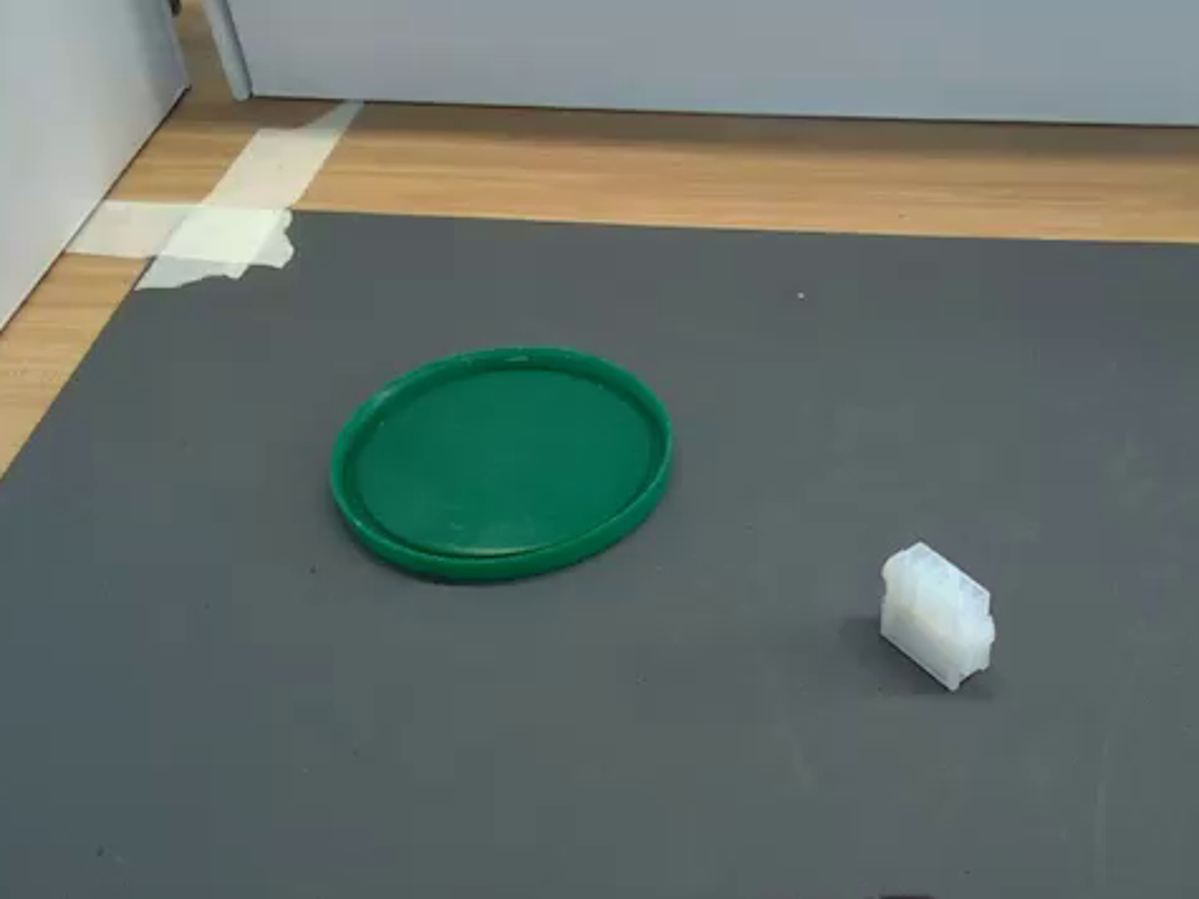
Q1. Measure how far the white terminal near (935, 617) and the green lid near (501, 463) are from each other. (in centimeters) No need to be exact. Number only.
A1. 13

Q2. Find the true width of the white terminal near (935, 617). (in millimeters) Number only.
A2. 33

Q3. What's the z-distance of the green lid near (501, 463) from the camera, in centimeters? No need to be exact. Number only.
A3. 40

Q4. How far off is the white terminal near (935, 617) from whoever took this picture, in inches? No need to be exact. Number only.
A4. 14

